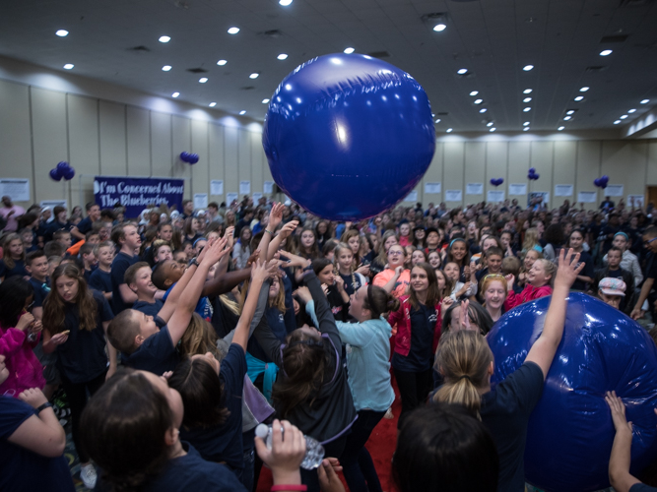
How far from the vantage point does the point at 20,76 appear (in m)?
11.5

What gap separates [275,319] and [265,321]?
346 millimetres

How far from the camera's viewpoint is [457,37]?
9.13 m

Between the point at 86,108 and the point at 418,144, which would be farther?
the point at 86,108

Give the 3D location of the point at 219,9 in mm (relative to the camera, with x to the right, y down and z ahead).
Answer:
(-1777, -3858, 7703)

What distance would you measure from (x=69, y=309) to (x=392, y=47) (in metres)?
8.69

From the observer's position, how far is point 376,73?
7.57 feet

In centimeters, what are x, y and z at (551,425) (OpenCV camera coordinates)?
(80, 65, 167)

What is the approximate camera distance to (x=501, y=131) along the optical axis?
927 inches

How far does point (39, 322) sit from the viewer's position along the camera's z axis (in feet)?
10.3

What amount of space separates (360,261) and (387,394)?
3379mm

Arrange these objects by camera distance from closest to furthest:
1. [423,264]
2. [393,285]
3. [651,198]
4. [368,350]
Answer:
1. [368,350]
2. [423,264]
3. [393,285]
4. [651,198]

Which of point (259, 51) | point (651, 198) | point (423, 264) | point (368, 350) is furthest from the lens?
point (651, 198)

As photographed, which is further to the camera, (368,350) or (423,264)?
(423,264)

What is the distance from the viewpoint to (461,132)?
24109 millimetres

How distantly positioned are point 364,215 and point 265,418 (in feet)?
4.09

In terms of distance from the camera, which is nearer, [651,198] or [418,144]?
[418,144]

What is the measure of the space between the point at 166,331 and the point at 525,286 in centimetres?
339

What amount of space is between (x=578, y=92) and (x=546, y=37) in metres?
5.95

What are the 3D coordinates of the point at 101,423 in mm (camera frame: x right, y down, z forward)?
(-546, 429, 1149)

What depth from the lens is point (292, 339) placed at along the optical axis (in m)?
2.25

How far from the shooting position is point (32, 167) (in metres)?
12.0

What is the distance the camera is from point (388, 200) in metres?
2.45
